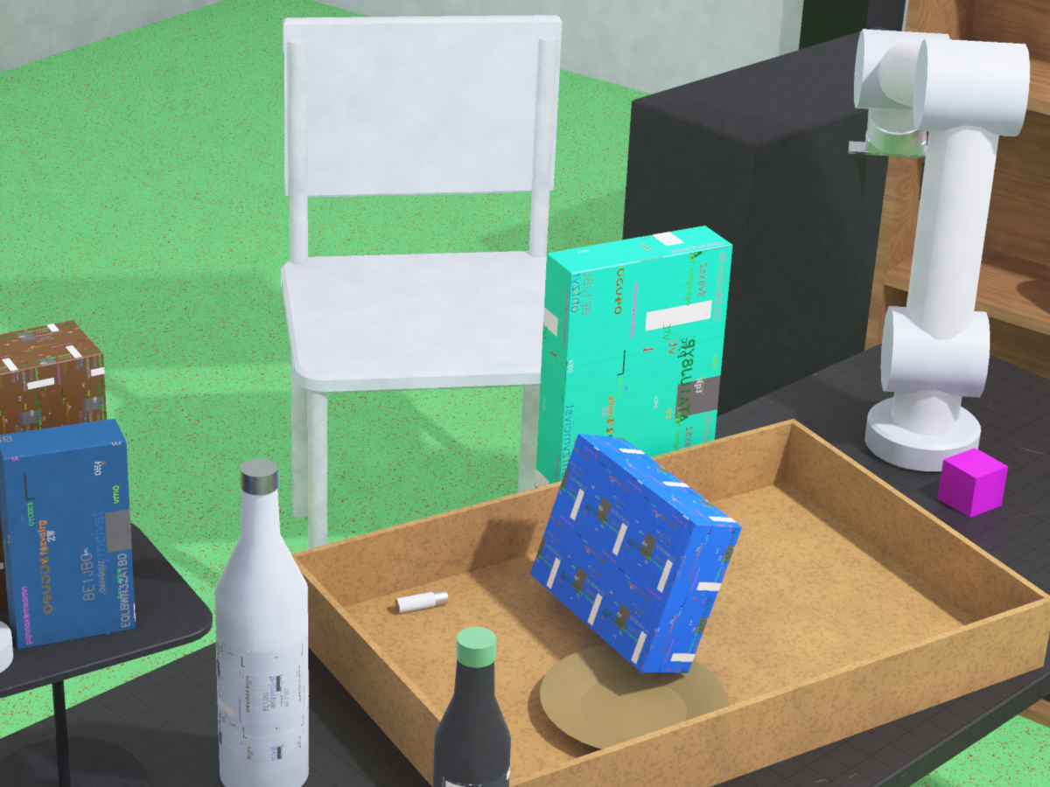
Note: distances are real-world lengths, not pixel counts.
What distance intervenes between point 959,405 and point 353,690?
0.809 meters

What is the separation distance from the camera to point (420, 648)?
204.2 centimetres

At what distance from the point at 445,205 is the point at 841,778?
305.7 cm

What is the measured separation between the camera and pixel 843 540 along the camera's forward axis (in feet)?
7.375

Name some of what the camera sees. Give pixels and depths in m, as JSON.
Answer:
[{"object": "box", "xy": [634, 553], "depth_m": 1.984}, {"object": "plate", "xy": [623, 697], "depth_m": 1.979}]

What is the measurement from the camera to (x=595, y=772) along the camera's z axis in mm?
1793

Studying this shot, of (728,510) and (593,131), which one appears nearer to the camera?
(728,510)

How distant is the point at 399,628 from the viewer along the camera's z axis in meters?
2.071

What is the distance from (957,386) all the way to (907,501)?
22.6 cm

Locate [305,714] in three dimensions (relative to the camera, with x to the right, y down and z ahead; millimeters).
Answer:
(-185, 271, 1833)

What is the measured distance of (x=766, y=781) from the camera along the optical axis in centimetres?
188.9

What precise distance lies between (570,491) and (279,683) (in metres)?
0.400

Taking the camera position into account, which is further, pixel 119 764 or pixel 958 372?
pixel 958 372

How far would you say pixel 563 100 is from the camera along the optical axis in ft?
17.936

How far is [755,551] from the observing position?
2222mm

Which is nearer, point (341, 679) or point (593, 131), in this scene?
point (341, 679)

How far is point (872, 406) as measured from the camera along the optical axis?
8.286 ft

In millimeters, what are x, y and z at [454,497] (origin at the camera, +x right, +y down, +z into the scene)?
(-119, 177, 3689)
